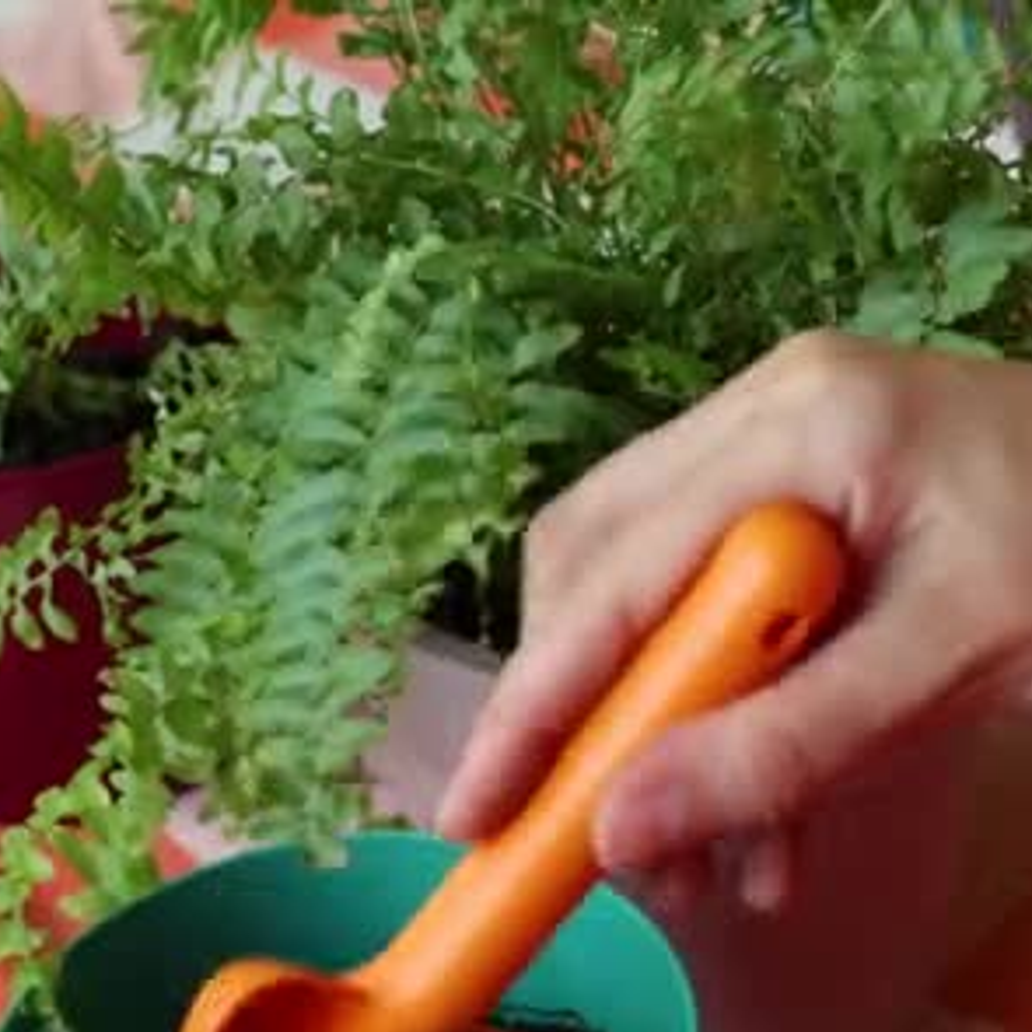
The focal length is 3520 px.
(1) Camera-wise, the trowel handle or the pink plant pot at <739, 956>, which is closer?
Solution: trowel handle
